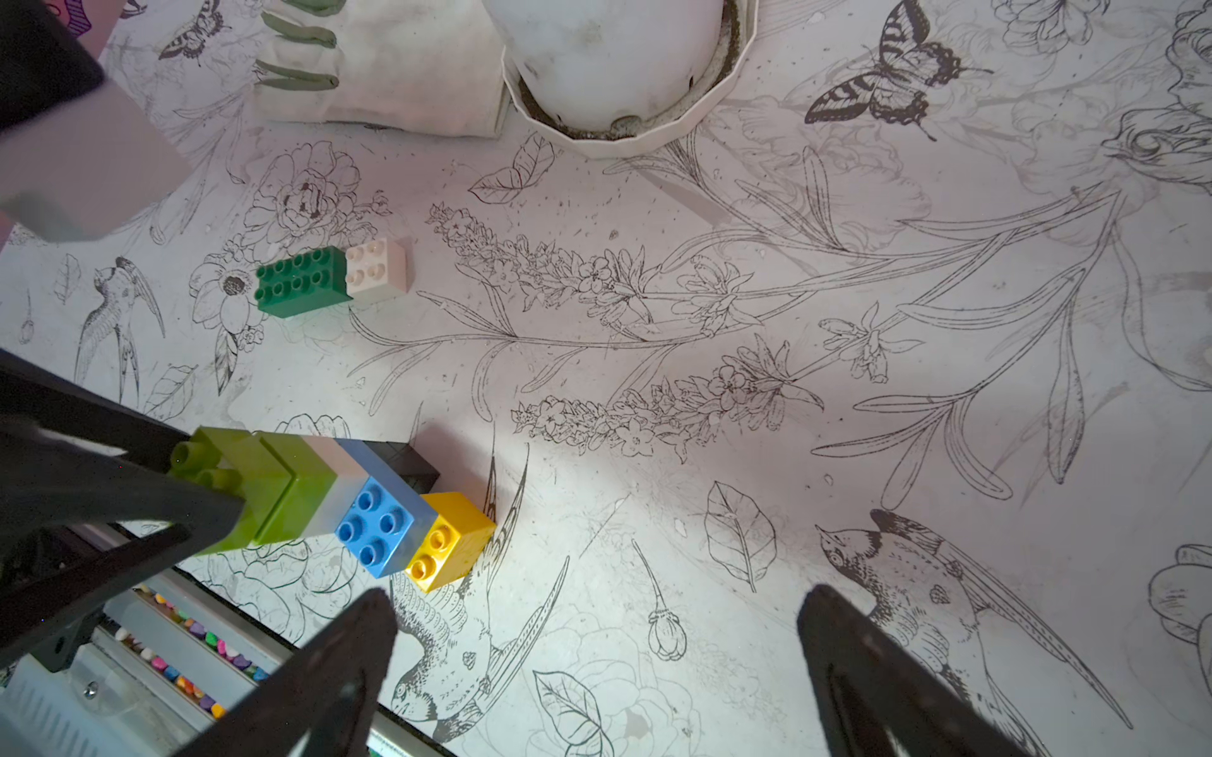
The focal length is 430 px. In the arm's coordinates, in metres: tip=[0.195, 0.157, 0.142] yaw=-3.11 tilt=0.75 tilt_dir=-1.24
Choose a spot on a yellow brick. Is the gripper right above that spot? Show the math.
Yellow brick: pixel (461, 532)
Spot straight below the gripper: (666, 541)
Offset right in the picture ≈ -0.098 m
Offset up in the picture ≈ 0.004 m
Picture right, in the arm's axes = (cos(yaw), sin(yaw)) = (cos(-3.11), sin(-3.11)) = (-1.000, -0.032)
Picture up, in the arm's axes = (-sin(yaw), cos(yaw)) = (0.032, -1.000)
Move = offset right * picture right + offset up * picture up = -0.098 * (-1.000, -0.032) + 0.004 * (0.032, -1.000) = (0.098, -0.001) m
New position = tip + move = (0.195, 0.157) + (0.098, -0.001) = (0.293, 0.156) m
Length of the move = sqrt(0.098^2 + (-0.001)^2) = 0.098 m
Lined up (within 0.02 m)? 0.098 >= 0.02, so no
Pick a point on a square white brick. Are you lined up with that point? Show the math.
Square white brick: pixel (376, 264)
Spot straight below the gripper: (666, 541)
Offset right in the picture ≈ -0.179 m
Offset up in the picture ≈ 0.156 m
Picture right, in the arm's axes = (cos(yaw), sin(yaw)) = (cos(-3.11), sin(-3.11)) = (-1.000, -0.032)
Picture up, in the arm's axes = (-sin(yaw), cos(yaw)) = (0.032, -1.000)
Move = offset right * picture right + offset up * picture up = -0.179 * (-1.000, -0.032) + 0.156 * (0.032, -1.000) = (0.184, -0.150) m
New position = tip + move = (0.195, 0.157) + (0.184, -0.150) = (0.379, 0.007) m
Length of the move = sqrt(0.184^2 + (-0.150)^2) = 0.237 m
Lined up (within 0.02 m)? 0.237 >= 0.02, so no
